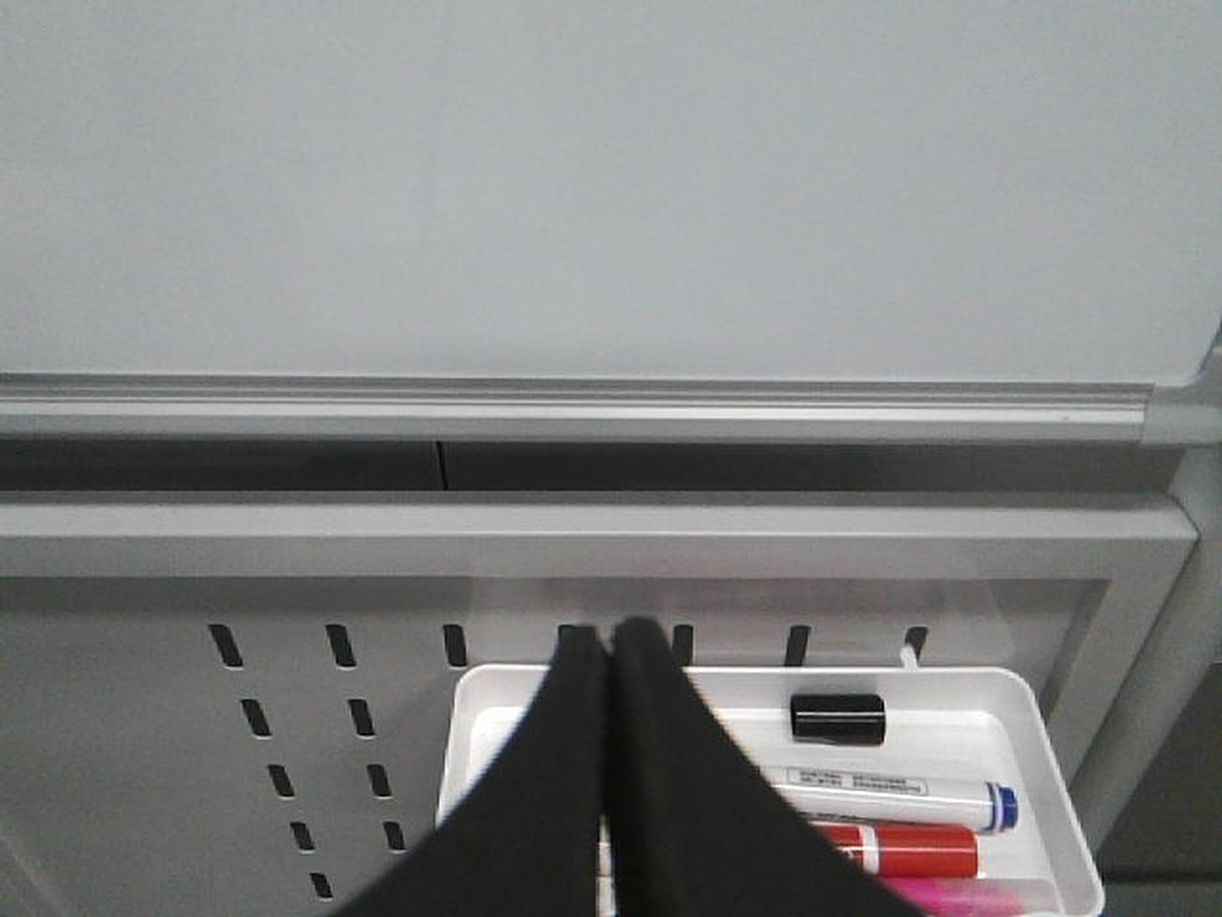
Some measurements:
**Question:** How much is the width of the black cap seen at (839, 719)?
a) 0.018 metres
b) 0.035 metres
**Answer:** a

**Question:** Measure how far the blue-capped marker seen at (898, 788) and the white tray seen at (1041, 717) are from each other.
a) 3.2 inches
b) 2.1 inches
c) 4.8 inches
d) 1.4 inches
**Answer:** b

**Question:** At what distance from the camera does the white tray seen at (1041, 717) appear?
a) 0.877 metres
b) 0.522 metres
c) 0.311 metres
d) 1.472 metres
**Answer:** c

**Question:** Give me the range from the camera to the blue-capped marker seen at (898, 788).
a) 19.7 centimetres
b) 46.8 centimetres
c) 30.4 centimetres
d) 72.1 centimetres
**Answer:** c

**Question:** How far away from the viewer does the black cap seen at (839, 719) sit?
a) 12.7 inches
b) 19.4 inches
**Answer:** a

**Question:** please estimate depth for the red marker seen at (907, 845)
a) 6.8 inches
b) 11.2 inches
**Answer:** b

